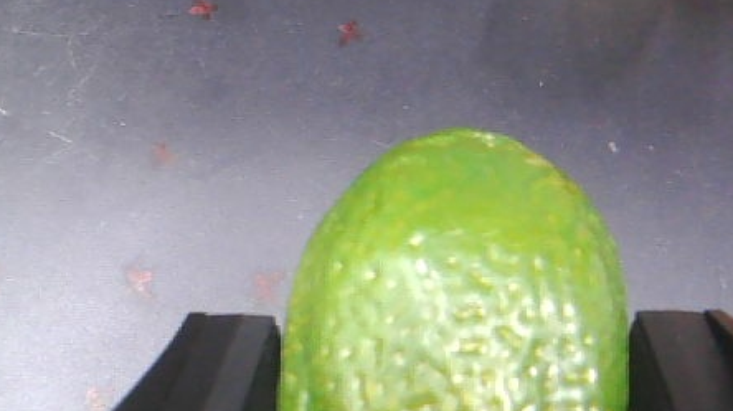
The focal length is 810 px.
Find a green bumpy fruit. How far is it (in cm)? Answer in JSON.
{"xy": [453, 373], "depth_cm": 9.5}
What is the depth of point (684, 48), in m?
0.432
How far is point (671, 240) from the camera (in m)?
0.396
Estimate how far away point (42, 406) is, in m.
0.338
